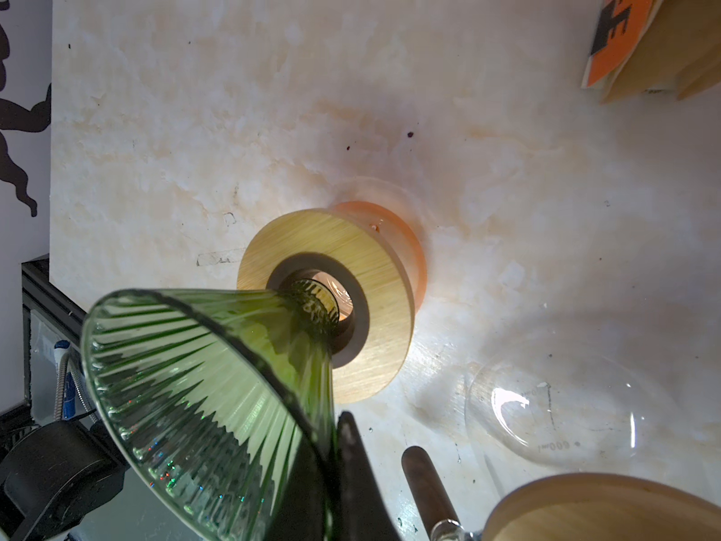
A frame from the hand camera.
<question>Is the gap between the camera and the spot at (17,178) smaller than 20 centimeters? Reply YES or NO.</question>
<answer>NO</answer>
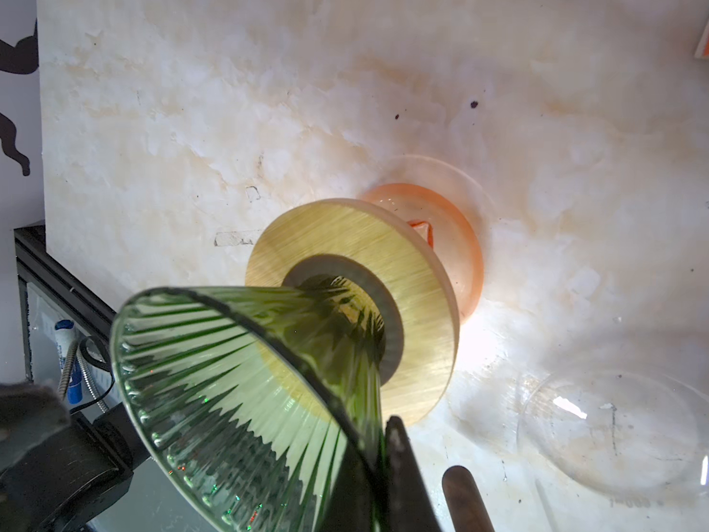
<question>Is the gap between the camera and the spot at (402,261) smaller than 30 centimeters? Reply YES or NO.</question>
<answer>YES</answer>
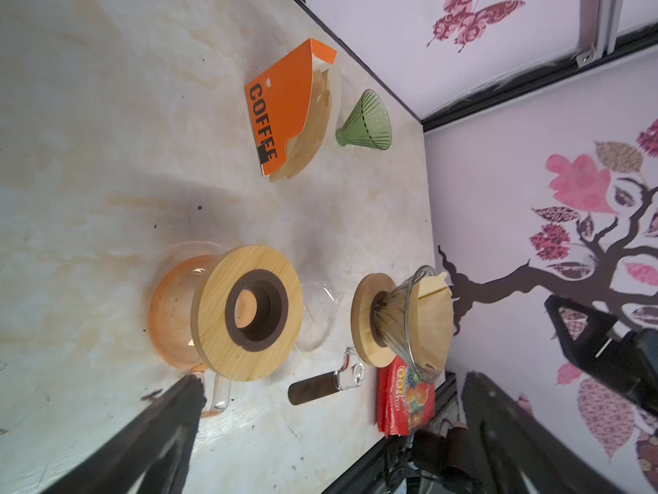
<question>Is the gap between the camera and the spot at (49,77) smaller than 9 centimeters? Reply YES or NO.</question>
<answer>NO</answer>
